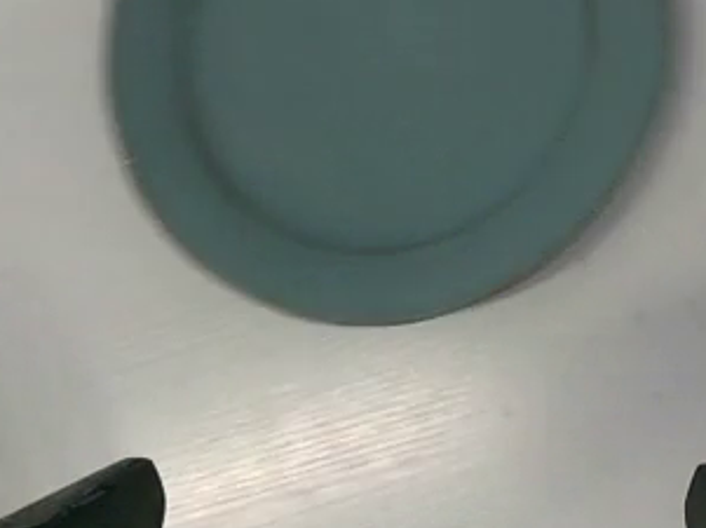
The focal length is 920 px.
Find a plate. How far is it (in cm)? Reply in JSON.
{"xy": [390, 31], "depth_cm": 35.9}
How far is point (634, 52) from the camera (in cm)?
34.5
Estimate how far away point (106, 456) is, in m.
0.393
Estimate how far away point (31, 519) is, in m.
0.112
